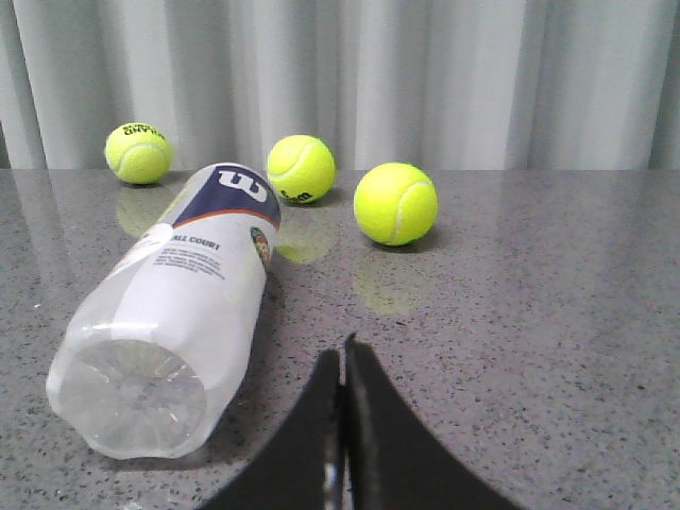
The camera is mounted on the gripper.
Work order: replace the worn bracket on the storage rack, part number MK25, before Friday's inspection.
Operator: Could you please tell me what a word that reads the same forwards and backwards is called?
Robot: It is called a palindrome.
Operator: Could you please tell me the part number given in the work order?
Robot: MK25
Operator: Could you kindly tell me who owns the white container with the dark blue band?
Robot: Sorry, the photo can't tell.
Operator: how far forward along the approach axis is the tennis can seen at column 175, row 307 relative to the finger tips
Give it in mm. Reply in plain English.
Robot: The approach-axis offset between the TCP and the tennis can seen at column 175, row 307 is 83 mm.
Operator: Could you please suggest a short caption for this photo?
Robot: Tennis ball can and three balls
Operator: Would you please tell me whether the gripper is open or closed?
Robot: The gripper appears to be closed, with its dark fingertips together.
